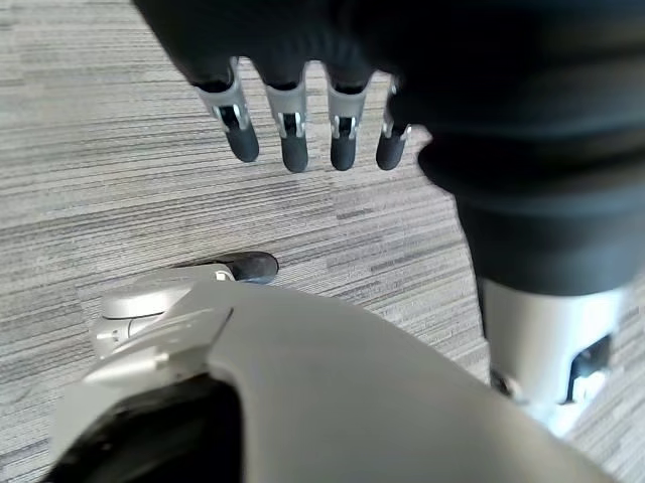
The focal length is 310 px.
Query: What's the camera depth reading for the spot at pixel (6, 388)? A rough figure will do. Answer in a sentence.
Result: I'd estimate 0.45 m.
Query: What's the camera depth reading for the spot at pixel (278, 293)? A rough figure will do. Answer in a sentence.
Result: I'd estimate 0.14 m.
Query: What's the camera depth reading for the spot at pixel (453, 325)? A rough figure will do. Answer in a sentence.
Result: I'd estimate 0.79 m.
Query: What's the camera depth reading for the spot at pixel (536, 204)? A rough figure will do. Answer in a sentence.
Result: I'd estimate 0.06 m.
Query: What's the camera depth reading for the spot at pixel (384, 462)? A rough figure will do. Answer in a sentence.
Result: I'd estimate 0.06 m.
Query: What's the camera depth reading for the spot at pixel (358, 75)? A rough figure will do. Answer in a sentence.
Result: I'd estimate 0.12 m.
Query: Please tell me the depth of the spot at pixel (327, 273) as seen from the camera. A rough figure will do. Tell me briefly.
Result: Estimated at 0.62 m.
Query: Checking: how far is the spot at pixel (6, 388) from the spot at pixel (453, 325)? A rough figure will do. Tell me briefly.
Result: Close to 0.85 m.
